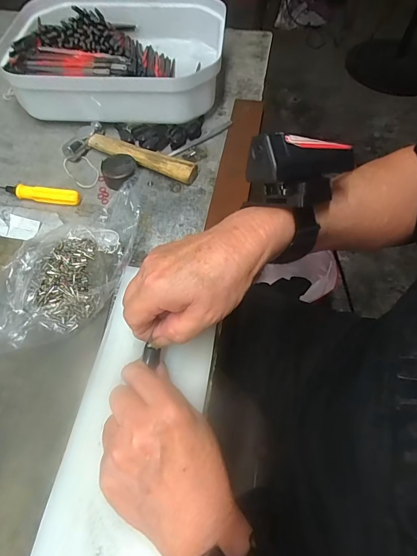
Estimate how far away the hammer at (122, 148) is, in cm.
41.9
